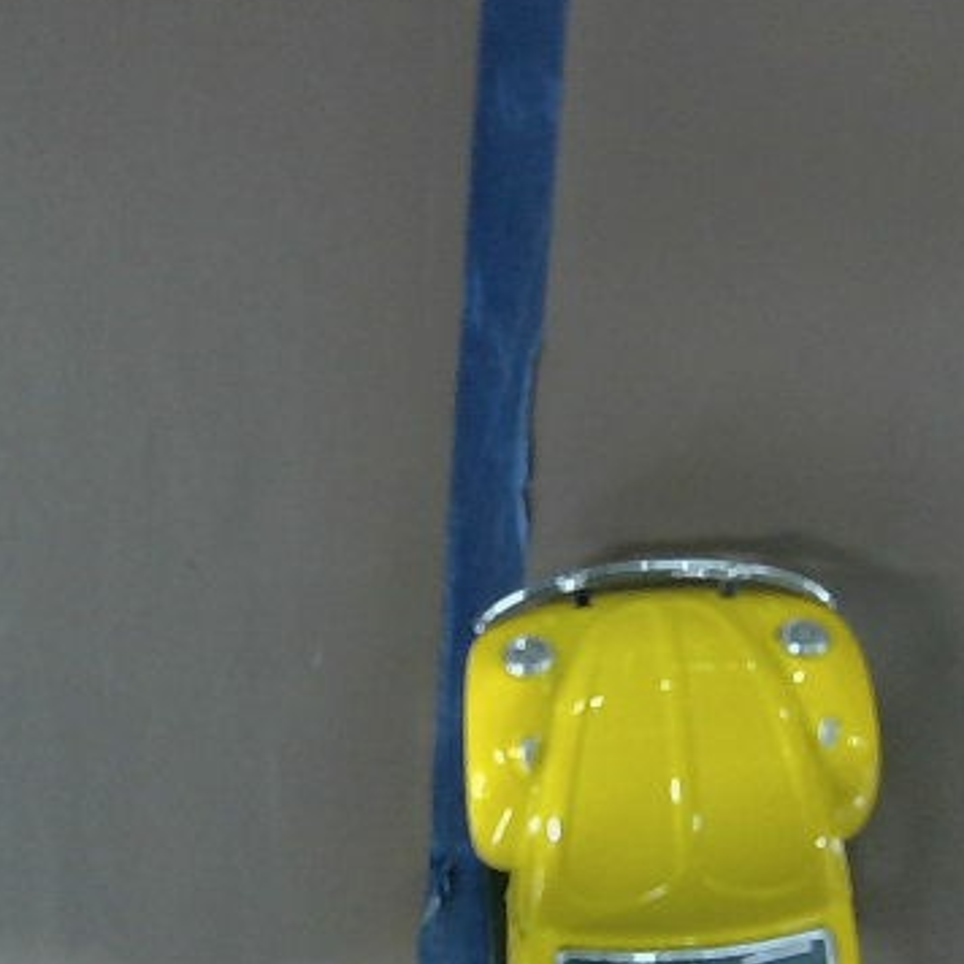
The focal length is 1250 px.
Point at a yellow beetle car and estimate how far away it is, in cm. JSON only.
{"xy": [670, 721], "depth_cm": 13.4}
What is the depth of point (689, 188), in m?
0.151
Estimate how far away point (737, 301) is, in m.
0.154
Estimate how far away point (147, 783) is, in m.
0.161
